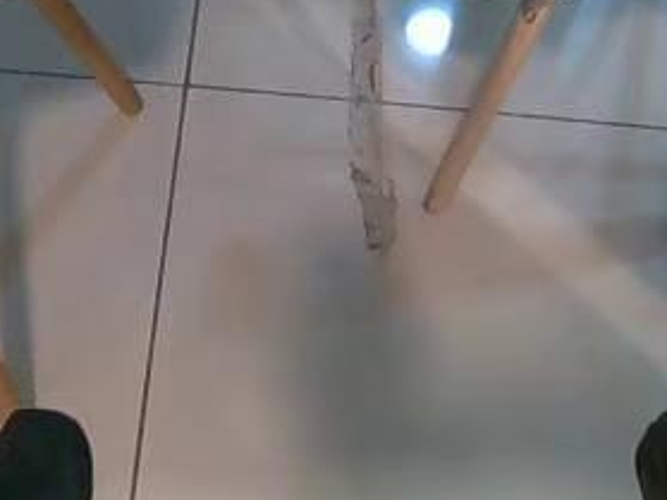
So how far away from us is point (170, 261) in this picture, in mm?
823 millimetres

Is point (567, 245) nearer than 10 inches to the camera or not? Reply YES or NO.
NO

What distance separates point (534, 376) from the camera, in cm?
81.2 centimetres

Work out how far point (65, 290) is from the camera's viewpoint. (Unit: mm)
795 millimetres

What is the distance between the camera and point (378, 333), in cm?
81.4 centimetres

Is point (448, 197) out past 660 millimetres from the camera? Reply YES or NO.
YES

